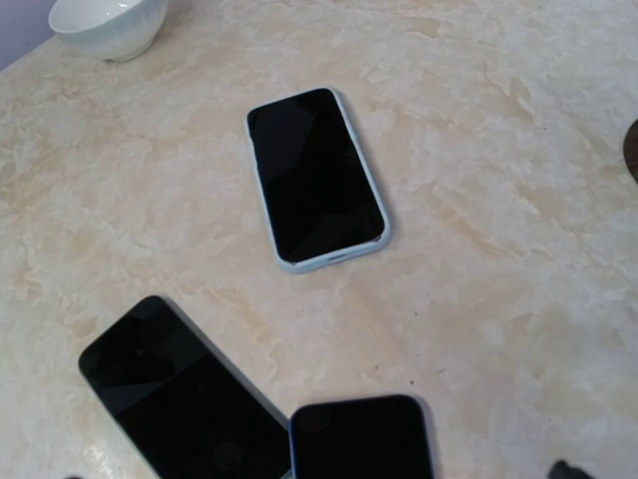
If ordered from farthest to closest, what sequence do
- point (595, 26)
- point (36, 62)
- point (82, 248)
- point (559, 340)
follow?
point (36, 62) > point (595, 26) > point (82, 248) > point (559, 340)

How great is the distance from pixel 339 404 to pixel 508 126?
23.3 cm

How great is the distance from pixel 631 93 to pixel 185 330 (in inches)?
14.71

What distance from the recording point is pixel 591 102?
0.354m

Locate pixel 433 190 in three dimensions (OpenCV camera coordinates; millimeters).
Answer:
(80, -33, 336)

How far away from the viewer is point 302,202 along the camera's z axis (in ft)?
1.098

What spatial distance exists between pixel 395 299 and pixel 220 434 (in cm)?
12.6

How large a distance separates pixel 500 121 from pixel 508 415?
0.212 metres

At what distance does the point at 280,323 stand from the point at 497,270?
13.5 cm

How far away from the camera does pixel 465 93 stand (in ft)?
1.240

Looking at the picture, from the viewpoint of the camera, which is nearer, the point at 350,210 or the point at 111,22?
the point at 350,210

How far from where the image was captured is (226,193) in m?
0.363

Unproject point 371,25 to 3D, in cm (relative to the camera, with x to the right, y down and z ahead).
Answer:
(5.2, -19.5, 44.1)

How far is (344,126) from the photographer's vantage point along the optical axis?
1.194 feet

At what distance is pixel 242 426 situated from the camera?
0.872 feet

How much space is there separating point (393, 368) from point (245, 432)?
88 millimetres

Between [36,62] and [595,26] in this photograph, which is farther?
[36,62]

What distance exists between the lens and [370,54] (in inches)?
16.50

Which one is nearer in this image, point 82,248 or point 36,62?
point 82,248

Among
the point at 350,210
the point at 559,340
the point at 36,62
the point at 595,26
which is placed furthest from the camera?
the point at 36,62

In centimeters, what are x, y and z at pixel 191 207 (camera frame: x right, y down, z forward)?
(-8.8, -2.4, 36.2)

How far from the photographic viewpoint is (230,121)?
1.323 feet

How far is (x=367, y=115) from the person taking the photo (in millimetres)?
381
